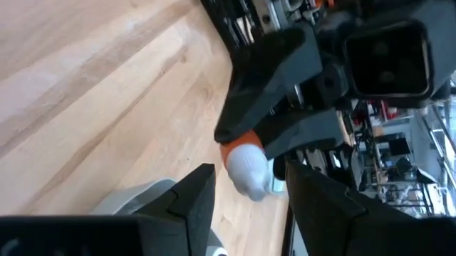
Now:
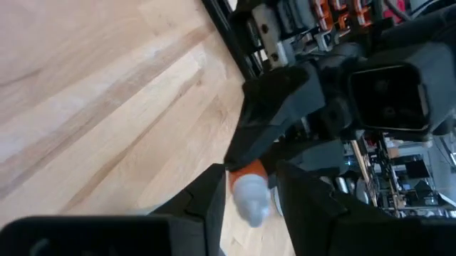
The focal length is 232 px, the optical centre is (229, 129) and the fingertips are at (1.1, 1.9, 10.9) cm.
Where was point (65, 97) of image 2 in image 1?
[34, 72]
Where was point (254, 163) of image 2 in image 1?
[249, 134]
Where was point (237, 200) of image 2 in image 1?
[233, 174]
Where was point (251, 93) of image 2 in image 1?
[241, 63]
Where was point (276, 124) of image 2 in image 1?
[271, 91]
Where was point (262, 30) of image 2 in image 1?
out of view
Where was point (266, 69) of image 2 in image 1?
[256, 36]
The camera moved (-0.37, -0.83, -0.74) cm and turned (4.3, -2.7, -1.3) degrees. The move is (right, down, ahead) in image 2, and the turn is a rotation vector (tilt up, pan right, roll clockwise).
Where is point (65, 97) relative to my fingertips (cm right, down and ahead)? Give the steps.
Same point in image 1: (34, 72)
Lens distortion: small
With the camera's turn undone = (34, 72) rotated by (-4.3, 2.7, 1.3) degrees = (56, 88)
Shift in x = 56 - 65 = -9 px, too small to triangulate
Depth by eye ≈ 23.1 cm
Right of the camera ≈ -16.5 cm
Down from the camera ≈ -3.2 cm
Offset = (right, down, depth) - fingertips = (-16.5, -3.2, 23.1) - (1.1, 1.9, 10.9) = (-17.6, -5.1, 12.2) cm
Between the fingers? no
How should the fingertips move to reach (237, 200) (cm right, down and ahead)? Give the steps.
Same point in image 1: (233, 174)
Lens distortion: small
With the camera's turn undone = (233, 174) rotated by (-4.3, 2.7, 1.3) degrees = (243, 193)
Shift in y = 193 - 200 = -7 px, too small to triangulate
Depth by eye ≈ 11.0 cm
Right of the camera = (x - centre x) × depth / focal length = (237 - 229) × 11.0 / 232 = 0.4 cm
Down from the camera = (y - centre y) × depth / focal length = (200 - 129) × 11.0 / 232 = 3.4 cm
Offset = (right, down, depth) - fingertips = (0.4, 3.4, 11.0) - (1.1, 1.9, 10.9) = (-0.7, 1.5, 0.1) cm
Between the fingers? maybe
